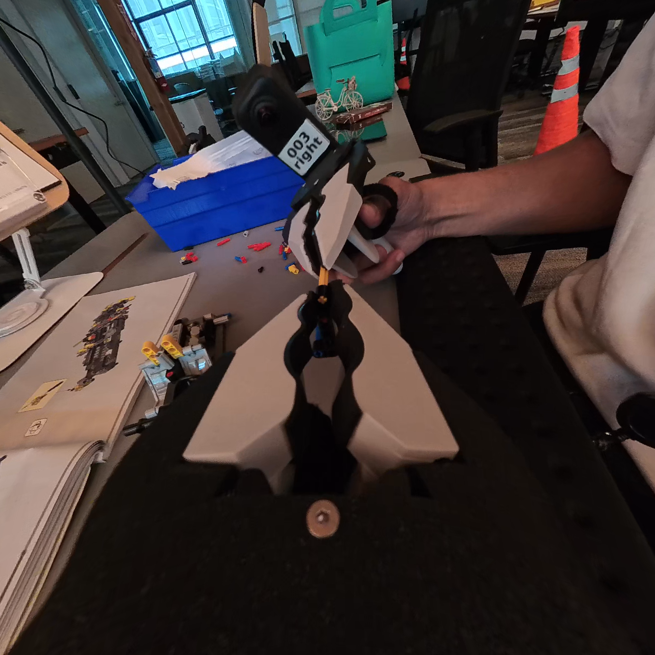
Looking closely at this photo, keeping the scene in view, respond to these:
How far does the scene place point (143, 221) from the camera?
0.656m

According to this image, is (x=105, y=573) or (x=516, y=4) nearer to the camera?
(x=105, y=573)

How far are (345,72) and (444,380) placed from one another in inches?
53.74

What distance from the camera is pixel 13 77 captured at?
308.3 cm

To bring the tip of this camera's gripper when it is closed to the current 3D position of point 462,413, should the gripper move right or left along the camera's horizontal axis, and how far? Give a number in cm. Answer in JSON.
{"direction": "right", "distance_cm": 3.7}

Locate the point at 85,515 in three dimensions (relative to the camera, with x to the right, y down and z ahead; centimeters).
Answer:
(-17.9, 13.9, 20.3)

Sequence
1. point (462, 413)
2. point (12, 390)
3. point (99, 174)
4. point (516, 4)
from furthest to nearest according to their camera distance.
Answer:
1. point (516, 4)
2. point (99, 174)
3. point (12, 390)
4. point (462, 413)

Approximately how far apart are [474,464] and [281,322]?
7.9 centimetres

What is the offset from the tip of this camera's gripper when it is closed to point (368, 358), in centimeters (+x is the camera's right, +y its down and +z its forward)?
(1.4, 2.5, -6.0)

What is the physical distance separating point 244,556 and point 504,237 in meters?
0.418

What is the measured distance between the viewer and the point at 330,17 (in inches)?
36.97

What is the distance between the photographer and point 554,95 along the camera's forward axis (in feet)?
4.961

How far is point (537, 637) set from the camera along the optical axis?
1.49 inches

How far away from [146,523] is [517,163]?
1.329 feet

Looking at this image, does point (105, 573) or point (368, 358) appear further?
point (368, 358)

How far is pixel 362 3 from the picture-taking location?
958mm

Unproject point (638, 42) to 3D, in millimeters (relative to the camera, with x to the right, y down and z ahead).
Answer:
(249, -228, 220)

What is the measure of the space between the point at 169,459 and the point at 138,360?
29.9cm

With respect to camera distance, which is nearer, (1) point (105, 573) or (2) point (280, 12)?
(1) point (105, 573)

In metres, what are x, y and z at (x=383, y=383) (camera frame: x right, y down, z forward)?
(0.017, 0.017, 0.084)

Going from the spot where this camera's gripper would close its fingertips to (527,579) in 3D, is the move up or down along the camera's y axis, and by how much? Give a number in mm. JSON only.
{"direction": "down", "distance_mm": 54}

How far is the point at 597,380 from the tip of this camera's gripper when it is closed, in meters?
0.207

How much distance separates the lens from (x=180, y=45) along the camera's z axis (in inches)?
195.38

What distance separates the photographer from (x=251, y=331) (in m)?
0.306

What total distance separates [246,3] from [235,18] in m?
0.303

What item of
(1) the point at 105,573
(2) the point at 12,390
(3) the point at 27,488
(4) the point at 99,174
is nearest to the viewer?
(1) the point at 105,573

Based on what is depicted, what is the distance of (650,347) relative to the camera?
17.0 centimetres
